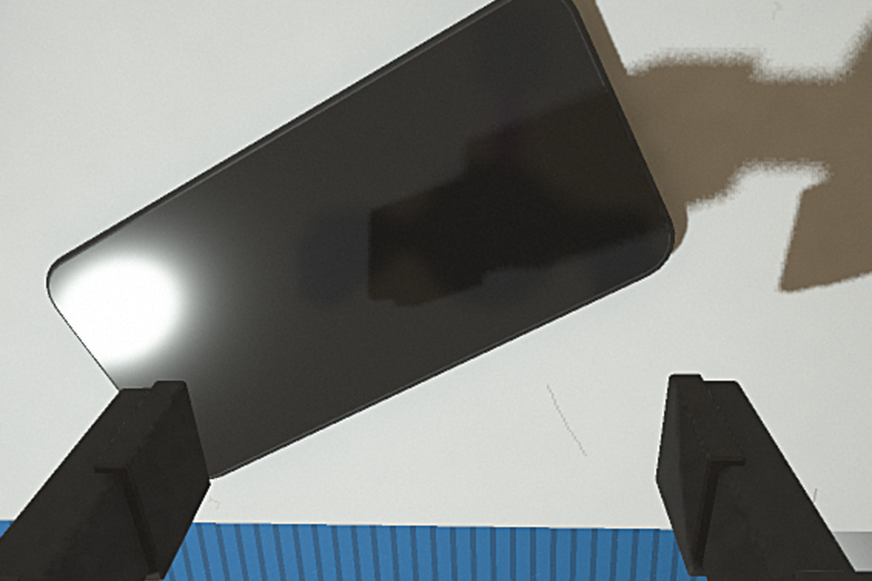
> What's the left/right, up/down, in/out move that gets the jaws onto the spot at pixel (97,150)? Measure in m. Answer in a sentence.
The gripper-frame move from the fingertips to the spot at pixel (97,150) is 0.09 m left, 0.04 m up and 0.07 m forward.
> Move the end effector until it points at the spot at pixel (147,0) — how far in each direction, sideways and vertical? Measure in m. Answer in a sentence.
Pointing the fingers straight at the spot at pixel (147,0) calls for a shift of 0.07 m left and 0.07 m up.
> Along the tool's up/down axis, how far is the phone @ (378,235) from the gripper's pointing line? Measure in m. Answer in a sentence.
The up/down offset of the phone @ (378,235) from the tool axis, in the tool frame, is 0.02 m up.
> is the phone @ (378,235) on the gripper's right side
(yes/no)
No.
> How far is the spot at pixel (139,373) from the end effector fingertips? Measure in m. Answer in a sentence.
From the fingertips, the distance to the spot at pixel (139,373) comes to 0.10 m.
> How far is the phone @ (378,235) in front of your fingers, counting only the gripper's forward direction? Measure in m. Answer in a sentence.
Along where the gripper points, the separation between its tips and the phone @ (378,235) is 0.06 m.
